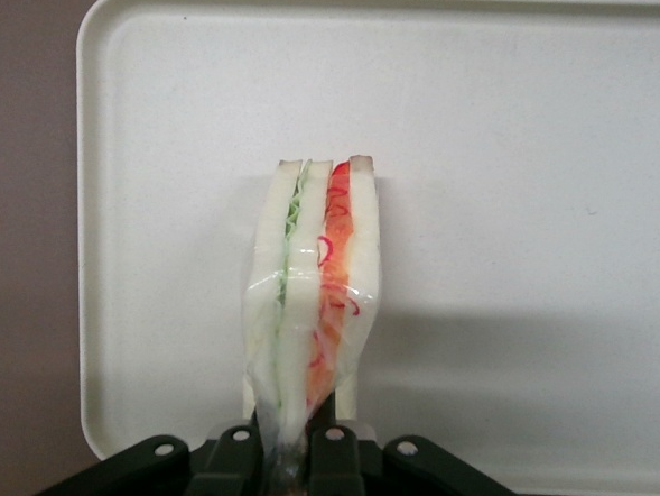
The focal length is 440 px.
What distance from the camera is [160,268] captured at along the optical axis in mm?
247

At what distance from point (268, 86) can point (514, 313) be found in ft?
0.613

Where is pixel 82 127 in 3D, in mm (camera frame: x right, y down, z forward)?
(-133, -65, 236)

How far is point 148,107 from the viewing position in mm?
243

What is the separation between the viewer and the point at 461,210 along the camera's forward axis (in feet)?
0.795

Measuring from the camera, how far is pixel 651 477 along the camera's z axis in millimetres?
246

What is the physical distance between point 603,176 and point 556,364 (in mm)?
108

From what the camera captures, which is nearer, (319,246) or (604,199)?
(319,246)

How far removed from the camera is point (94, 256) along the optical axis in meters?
0.246

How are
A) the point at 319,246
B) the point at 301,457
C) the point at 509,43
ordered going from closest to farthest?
the point at 301,457, the point at 319,246, the point at 509,43

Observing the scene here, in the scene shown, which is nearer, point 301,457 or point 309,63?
point 301,457

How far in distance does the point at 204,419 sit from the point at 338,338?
0.154 metres

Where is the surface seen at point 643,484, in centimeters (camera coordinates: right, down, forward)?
(18.2, 13.7, 24.6)

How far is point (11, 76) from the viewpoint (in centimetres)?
24.7

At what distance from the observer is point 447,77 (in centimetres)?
23.9

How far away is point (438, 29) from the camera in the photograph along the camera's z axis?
0.238m

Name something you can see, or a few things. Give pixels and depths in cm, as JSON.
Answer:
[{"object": "cream tray", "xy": [510, 134], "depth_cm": 24.0}, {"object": "wrapped sandwich", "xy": [308, 285], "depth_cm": 13.6}]

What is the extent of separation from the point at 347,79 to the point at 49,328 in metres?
0.223
